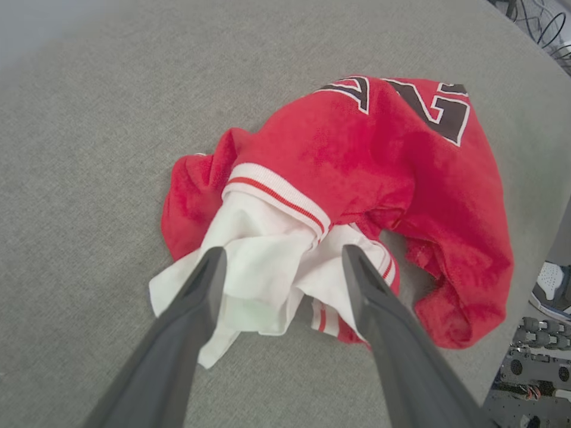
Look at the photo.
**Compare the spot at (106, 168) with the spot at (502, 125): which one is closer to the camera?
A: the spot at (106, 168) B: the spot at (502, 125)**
A: the spot at (106, 168)

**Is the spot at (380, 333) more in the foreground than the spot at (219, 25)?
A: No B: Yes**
B: Yes

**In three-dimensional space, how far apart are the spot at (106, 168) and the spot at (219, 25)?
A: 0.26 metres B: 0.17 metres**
B: 0.17 metres

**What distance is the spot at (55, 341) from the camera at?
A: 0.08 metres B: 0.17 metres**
B: 0.17 metres

